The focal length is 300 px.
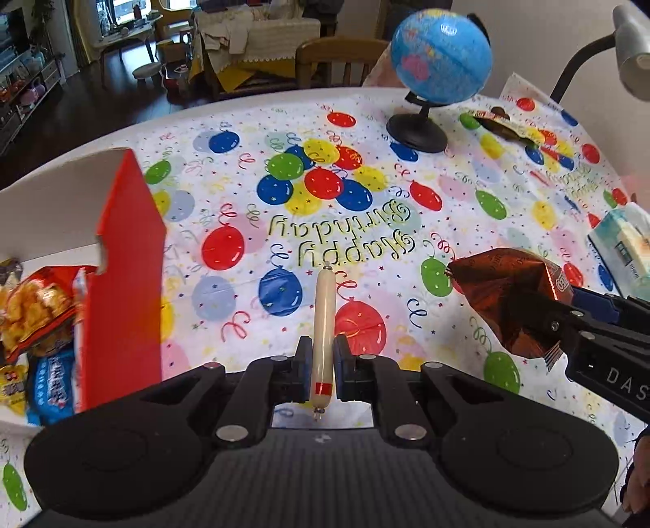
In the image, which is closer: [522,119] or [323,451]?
[323,451]

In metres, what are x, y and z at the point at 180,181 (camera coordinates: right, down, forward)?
(-0.167, -0.106, 0.323)

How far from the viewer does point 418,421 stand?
6.3 centimetres

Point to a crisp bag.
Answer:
(35, 309)

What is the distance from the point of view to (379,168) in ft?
1.182

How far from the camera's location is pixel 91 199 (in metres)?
0.222

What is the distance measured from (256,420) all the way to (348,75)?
2.917ft

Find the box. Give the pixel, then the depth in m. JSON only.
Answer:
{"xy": [122, 244], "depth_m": 0.178}

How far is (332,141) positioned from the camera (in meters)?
0.384

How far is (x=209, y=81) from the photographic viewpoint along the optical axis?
1525 millimetres

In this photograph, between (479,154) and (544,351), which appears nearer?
(544,351)

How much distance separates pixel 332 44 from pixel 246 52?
1152 mm

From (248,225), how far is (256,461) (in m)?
0.266

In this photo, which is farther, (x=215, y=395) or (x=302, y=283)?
(x=302, y=283)

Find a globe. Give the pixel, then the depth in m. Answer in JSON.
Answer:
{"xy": [441, 57], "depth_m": 0.263}

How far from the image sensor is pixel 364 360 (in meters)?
0.102

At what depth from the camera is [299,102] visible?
0.440 meters

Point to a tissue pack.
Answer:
(622,244)

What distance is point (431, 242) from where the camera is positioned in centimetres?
30.5

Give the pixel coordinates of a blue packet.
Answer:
(53, 386)

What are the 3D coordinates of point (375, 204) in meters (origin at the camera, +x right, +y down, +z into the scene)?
(0.058, -0.073, 0.327)

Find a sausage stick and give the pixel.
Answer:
[324,325]

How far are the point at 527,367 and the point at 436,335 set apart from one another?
0.108 m
